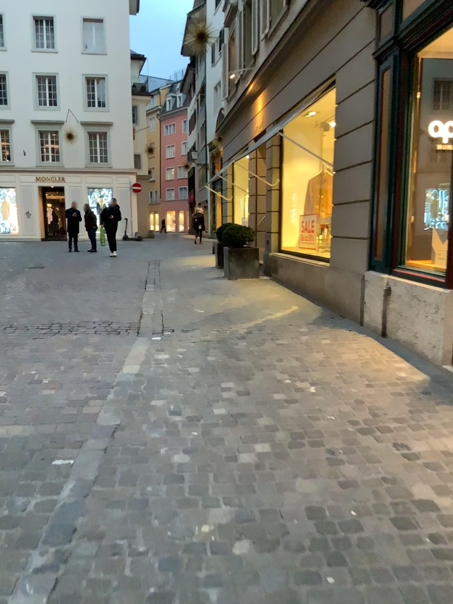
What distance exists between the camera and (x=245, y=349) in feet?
15.0

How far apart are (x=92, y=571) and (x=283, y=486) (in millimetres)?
918

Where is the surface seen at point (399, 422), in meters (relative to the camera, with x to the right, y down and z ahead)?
(1.02, 0.75, 2.96)

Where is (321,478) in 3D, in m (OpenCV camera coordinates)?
(0.45, 0.86, 2.36)

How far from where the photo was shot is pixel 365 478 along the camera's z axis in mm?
2355

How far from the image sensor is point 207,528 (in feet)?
6.51

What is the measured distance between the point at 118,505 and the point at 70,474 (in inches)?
14.8

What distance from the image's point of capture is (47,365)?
402 cm

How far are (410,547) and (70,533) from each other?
4.25 ft

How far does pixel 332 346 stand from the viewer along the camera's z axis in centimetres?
461

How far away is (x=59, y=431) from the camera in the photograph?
2.84m

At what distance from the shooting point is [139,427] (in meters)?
2.93

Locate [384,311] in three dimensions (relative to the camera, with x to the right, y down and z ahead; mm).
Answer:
(1542, 156, 4871)

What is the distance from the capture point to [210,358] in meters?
4.30

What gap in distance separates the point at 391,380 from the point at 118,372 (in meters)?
2.07

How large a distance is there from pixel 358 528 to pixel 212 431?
108 cm

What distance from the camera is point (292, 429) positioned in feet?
9.50

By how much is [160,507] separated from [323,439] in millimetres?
1044
